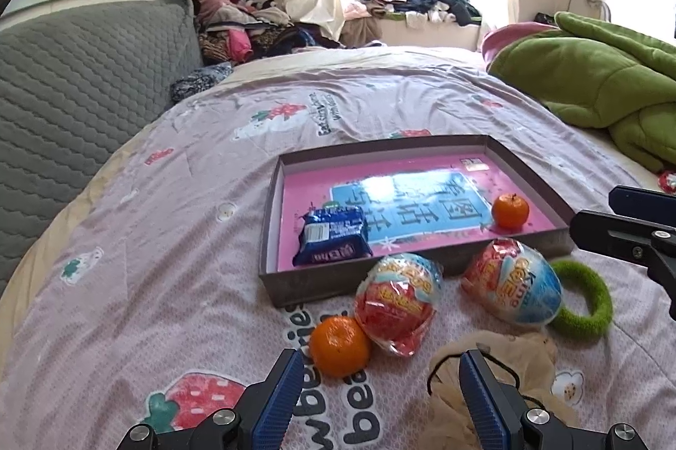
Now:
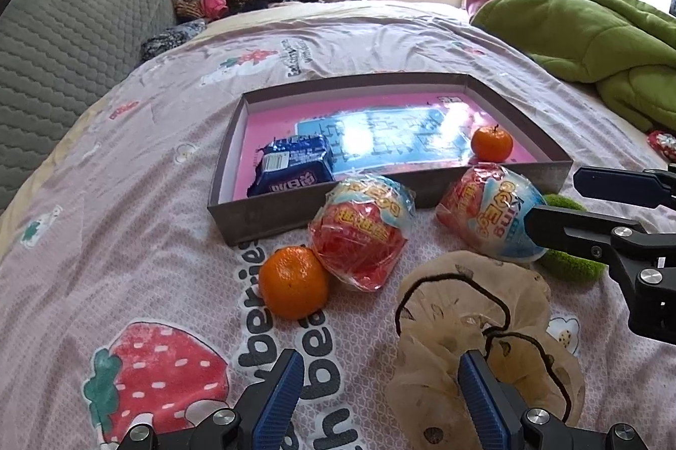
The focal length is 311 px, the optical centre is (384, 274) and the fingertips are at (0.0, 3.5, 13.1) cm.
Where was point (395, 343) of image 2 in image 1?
[425, 398]
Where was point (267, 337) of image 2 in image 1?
[316, 392]
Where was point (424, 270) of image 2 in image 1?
[451, 348]
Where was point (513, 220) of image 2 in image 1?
[526, 293]
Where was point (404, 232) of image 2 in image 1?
[434, 305]
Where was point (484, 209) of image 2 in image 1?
[501, 284]
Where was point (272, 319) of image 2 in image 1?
[320, 376]
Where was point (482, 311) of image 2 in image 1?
[496, 375]
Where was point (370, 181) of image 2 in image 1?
[405, 261]
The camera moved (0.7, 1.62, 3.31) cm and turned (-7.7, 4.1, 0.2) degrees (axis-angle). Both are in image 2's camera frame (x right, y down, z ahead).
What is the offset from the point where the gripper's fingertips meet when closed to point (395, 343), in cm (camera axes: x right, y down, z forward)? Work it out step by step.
Same point in image 1: (425, 398)
Lens distortion: small
Corrected for the turn = (425, 398) rotated by (7.7, -4.1, -0.2) degrees = (402, 351)
Shift in y = 351 - 343 = 8 px, too small to triangulate
Depth: about 16.2 cm
Right of the camera = (x - centre x) * depth / focal length = (395 - 384) * 16.2 / 311 = 0.6 cm
Down from the camera = (y - centre y) * depth / focal length = (343 - 274) * 16.2 / 311 = 3.6 cm
Offset = (right, down, depth) - fingertips = (0.6, 3.6, 16.2) - (0.0, 3.5, 13.1) = (0.6, 0.1, 3.1) cm
Would closing now pinch that exact spot? no
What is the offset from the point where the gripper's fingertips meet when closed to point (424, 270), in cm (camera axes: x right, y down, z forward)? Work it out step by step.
Same point in image 1: (451, 348)
Lens distortion: too large to triangulate
Depth: about 12.2 cm
Right of the camera = (x - centre x) * depth / focal length = (424 - 384) * 12.2 / 311 = 1.6 cm
Down from the camera = (y - centre y) * depth / focal length = (270 - 274) * 12.2 / 311 = -0.2 cm
Offset = (right, down, depth) - fingertips = (1.6, -0.2, 12.2) - (0.0, 3.5, 13.1) = (1.6, -3.7, -0.9) cm
Would closing now pinch that exact spot? no
